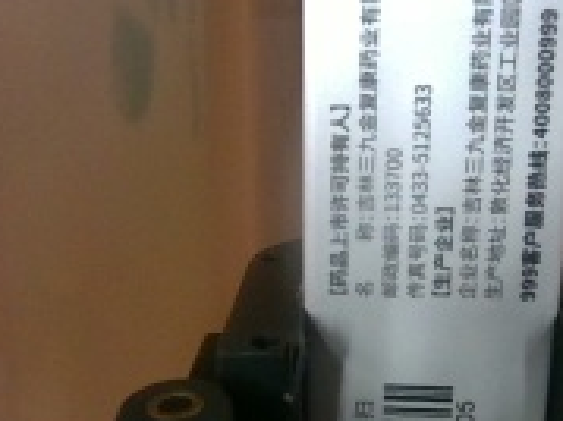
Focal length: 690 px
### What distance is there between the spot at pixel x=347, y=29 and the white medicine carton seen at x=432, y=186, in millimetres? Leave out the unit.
19

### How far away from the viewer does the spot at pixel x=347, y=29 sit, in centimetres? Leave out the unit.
7.5

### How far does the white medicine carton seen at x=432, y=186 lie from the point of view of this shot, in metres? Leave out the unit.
0.076

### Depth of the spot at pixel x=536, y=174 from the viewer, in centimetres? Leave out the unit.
7.5

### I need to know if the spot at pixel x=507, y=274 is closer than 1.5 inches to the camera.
No.

